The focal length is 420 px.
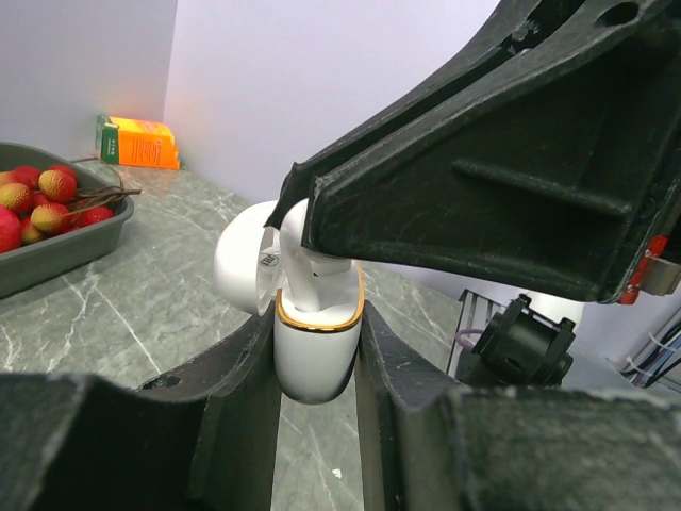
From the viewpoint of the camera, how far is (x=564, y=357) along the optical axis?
41.2 centimetres

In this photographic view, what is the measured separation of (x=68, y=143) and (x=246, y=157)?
314 millimetres

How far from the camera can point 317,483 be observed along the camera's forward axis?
0.36m

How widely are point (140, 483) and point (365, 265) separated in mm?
692

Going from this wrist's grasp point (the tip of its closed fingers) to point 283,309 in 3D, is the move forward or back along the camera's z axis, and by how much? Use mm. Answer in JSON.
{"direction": "back", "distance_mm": 47}

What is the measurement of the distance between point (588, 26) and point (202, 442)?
0.11 metres

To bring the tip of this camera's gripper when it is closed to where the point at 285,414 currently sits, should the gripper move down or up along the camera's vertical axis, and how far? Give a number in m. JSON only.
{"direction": "down", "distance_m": 0.137}

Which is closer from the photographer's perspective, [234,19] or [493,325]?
[493,325]

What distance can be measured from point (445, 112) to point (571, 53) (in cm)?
2.9

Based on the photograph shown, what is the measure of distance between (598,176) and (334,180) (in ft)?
0.22

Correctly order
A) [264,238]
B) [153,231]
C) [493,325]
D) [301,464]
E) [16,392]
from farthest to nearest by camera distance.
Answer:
[153,231]
[493,325]
[301,464]
[264,238]
[16,392]

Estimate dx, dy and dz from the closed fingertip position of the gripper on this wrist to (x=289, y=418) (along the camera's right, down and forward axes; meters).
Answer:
(-0.043, 0.141, 0.260)

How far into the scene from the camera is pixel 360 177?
84 millimetres

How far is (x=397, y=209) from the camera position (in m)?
0.09

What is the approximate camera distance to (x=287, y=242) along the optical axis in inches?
3.70

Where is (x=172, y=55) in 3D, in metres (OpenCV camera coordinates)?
(-0.331, -0.403, 0.822)

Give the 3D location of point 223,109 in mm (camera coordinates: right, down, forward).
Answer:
(-227, -294, 818)

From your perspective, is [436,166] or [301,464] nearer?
[436,166]

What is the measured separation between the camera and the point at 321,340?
97mm

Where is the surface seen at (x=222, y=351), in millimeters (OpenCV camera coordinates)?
(-26, 21, 94)

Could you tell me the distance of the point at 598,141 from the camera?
0.10 metres

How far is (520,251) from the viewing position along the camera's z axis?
0.11m

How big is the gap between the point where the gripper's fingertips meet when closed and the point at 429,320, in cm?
52.5

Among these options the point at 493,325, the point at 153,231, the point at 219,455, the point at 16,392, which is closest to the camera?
the point at 16,392

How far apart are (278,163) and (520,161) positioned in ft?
2.47

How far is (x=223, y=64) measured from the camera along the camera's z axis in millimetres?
788

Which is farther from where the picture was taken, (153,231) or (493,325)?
(153,231)
